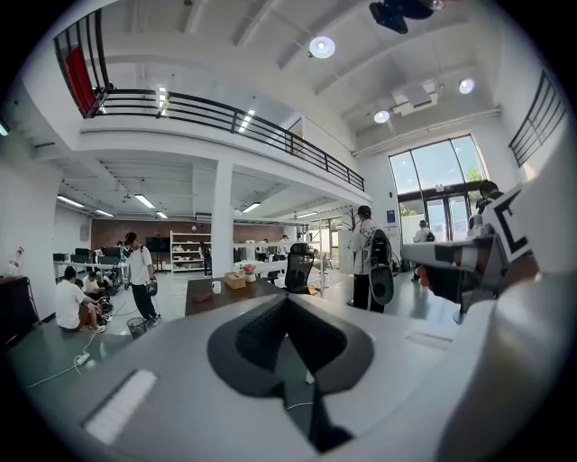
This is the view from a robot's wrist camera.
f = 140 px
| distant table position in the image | (236, 293) |
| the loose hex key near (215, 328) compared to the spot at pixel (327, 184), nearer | Not visible. |
